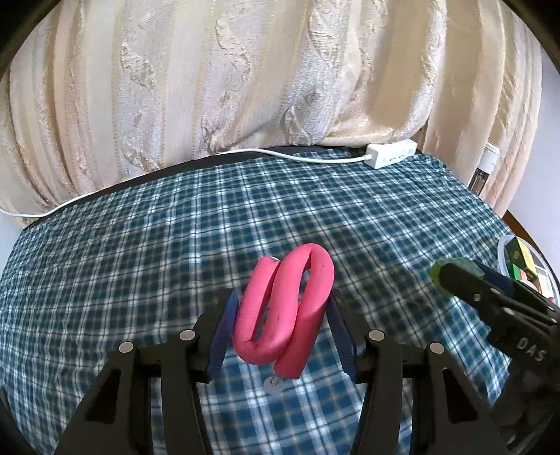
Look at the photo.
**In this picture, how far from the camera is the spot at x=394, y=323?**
17.0 cm, roughly.

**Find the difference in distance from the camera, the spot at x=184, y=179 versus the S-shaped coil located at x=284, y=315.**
Estimated 24.5 cm.

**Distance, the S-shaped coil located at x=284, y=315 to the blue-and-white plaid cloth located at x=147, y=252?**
That's roughly 21.0 cm.

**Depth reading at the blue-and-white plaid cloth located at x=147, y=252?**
Roughly 22.9 cm.

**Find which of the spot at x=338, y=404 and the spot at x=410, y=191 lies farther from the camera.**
That's the spot at x=410, y=191.

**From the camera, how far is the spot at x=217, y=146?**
I'd say 38.4 cm.

